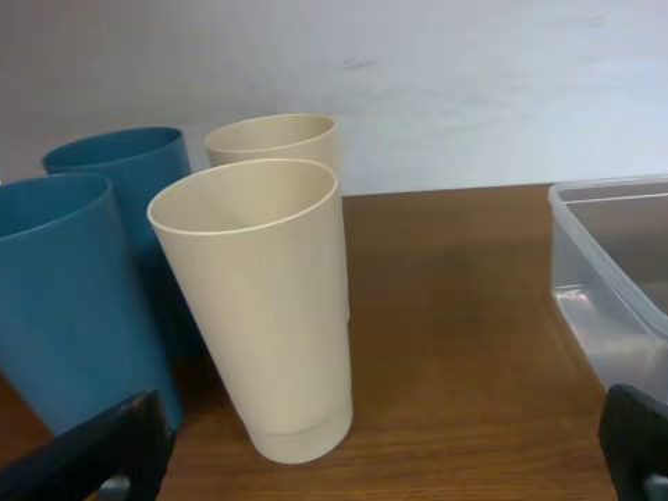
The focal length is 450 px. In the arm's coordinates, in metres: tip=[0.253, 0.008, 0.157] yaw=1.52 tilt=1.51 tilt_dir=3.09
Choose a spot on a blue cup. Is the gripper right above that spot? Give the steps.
Blue cup: pixel (43, 292)
Where the gripper would land: below the image
Error right in the image ≈ -0.164 m
Error up in the image ≈ 0.107 m
Image right, in the arm's axes = (cos(yaw), sin(yaw)) = (cos(1.52), sin(1.52)) = (0.051, 0.999)
Image up, in the arm's axes = (-sin(yaw), cos(yaw)) = (-0.999, 0.051)
Move = error right × image right + error up × image up = -0.164 × (0.051, 0.999) + 0.107 × (-0.999, 0.051) = (-0.115, -0.158) m
Target = tip + move = (0.253, 0.008) + (-0.115, -0.158) = (0.138, -0.150) m
Distance to move = √((-0.115)² + (-0.158)²) = 0.195 m
Lined up (within 0.02 m)? 0.195 ≥ 0.02, so no
